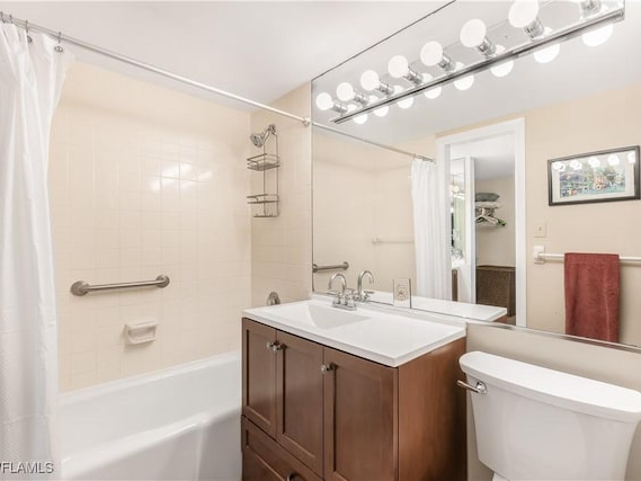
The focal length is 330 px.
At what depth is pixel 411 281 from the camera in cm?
161

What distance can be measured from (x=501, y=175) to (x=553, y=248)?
339 mm

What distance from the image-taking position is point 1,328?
4.02ft

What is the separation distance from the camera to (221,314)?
2538 millimetres

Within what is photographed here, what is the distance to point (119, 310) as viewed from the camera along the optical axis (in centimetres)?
209

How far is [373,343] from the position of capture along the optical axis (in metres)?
1.15

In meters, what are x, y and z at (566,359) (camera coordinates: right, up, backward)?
(0.84, -0.41, -1.07)

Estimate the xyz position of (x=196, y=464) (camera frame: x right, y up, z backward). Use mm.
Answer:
(-609, -1109, -1654)

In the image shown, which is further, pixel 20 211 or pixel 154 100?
pixel 154 100

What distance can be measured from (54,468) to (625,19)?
2.55m

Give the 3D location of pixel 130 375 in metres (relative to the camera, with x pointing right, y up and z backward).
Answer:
(-1.18, -0.84, -2.10)

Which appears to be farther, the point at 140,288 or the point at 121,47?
the point at 140,288

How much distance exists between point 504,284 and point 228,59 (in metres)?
1.83

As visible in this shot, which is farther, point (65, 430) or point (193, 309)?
point (193, 309)

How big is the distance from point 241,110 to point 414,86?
1526 mm

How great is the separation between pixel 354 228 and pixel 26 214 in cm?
147

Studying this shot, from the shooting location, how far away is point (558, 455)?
2.90 ft

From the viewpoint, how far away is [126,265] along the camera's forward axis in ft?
6.94

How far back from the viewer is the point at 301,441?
1.30 meters

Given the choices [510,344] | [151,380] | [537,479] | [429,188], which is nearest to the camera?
[537,479]

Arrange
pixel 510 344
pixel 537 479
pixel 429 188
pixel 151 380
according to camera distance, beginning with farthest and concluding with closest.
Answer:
pixel 151 380, pixel 429 188, pixel 510 344, pixel 537 479

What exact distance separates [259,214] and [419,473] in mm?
1990

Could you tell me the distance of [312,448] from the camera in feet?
4.08
